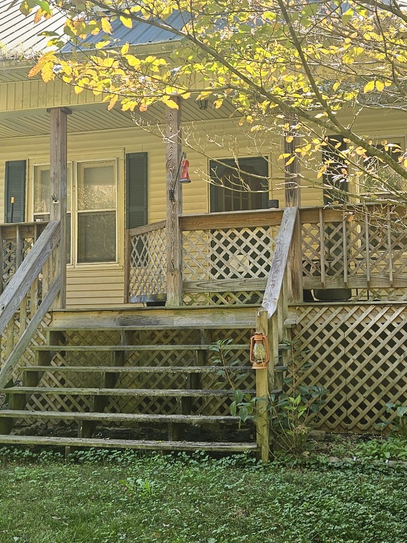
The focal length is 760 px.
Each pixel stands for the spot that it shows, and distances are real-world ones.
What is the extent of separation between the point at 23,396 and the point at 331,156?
174 inches

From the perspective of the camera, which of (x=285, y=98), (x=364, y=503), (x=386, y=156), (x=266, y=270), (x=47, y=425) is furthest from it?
(x=266, y=270)

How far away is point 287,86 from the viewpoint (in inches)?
202

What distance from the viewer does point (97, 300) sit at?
12.7m

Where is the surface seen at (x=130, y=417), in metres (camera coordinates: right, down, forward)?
(-0.71, 1.42, 7.58)

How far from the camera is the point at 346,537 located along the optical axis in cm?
487

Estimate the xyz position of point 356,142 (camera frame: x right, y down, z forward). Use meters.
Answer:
(0.72, -0.61, 3.54)

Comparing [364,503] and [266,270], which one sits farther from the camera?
[266,270]

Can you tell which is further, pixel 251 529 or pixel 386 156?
pixel 251 529

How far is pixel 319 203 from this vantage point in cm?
1187

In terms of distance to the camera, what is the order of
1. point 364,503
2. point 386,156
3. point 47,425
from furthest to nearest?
point 47,425
point 364,503
point 386,156

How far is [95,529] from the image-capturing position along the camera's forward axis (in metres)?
5.08

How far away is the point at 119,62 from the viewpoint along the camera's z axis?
4.37 metres

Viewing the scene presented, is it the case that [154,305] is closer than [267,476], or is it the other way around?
[267,476]

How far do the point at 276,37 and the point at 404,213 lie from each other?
504 cm

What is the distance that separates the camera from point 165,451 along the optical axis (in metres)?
7.38

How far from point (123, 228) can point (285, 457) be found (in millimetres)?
6440

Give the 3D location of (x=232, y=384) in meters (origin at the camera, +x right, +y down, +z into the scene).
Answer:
(0.30, 1.14, 7.81)

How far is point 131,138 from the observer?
12.7m

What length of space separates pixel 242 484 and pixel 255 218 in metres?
4.39

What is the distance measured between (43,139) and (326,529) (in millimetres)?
9822

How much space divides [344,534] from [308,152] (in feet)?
8.68

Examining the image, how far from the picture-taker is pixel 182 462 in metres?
6.93
